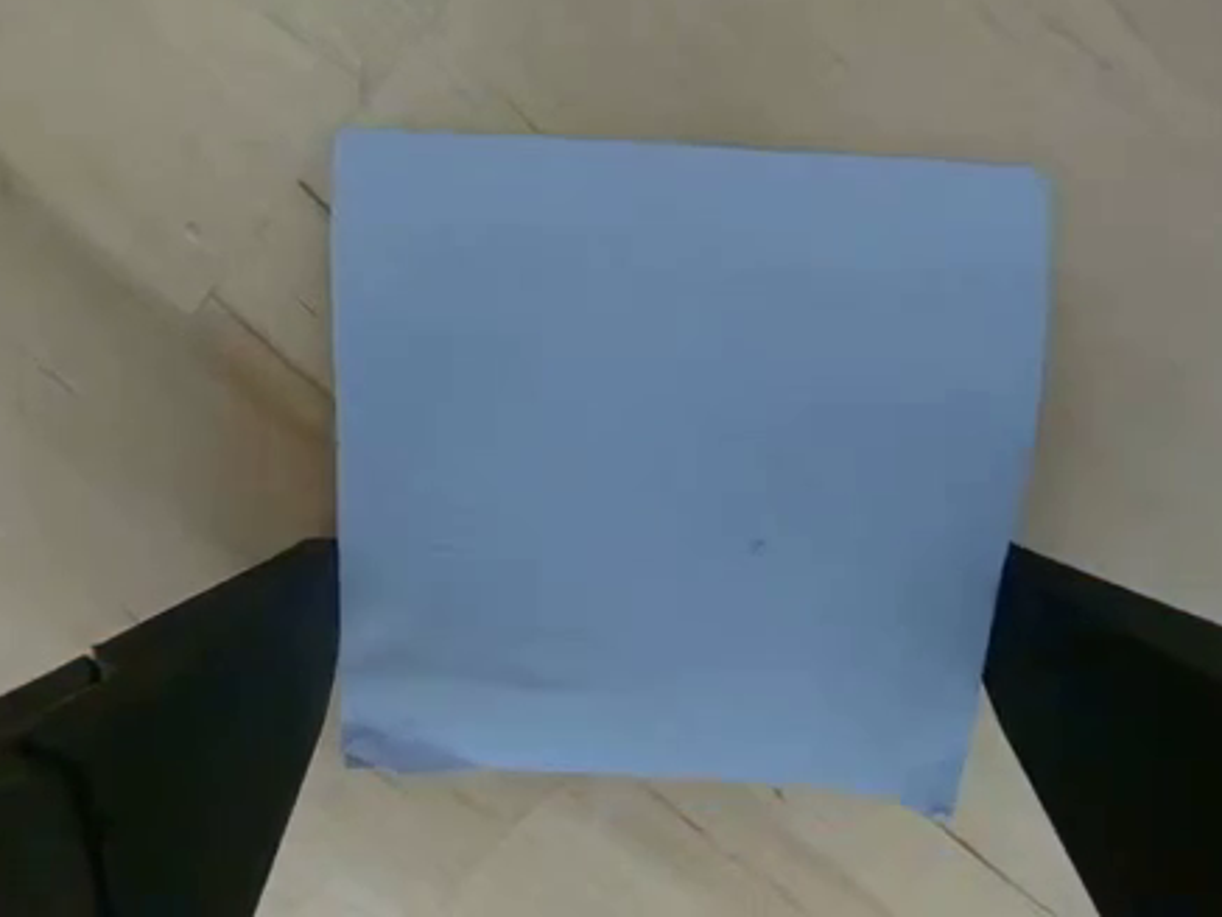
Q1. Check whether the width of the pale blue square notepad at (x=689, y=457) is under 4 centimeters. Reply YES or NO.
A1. NO

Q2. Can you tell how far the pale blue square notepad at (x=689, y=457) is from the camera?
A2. 10.0 centimeters

